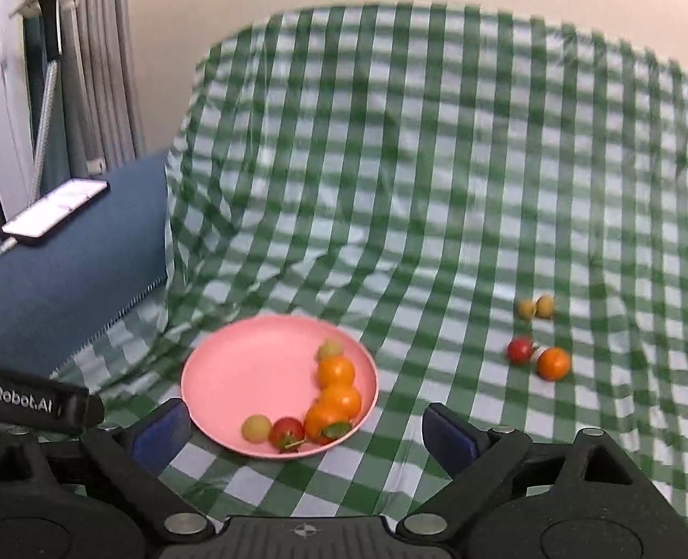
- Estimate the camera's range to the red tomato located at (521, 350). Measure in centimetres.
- 44.6 cm.
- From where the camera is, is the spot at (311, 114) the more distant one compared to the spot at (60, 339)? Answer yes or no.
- Yes.
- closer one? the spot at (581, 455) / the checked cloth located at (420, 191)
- The spot at (581, 455).
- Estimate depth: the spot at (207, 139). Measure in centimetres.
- 64.1 cm.
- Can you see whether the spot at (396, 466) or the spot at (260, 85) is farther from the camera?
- The spot at (260, 85).
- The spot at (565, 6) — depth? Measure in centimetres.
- 59.4 cm.
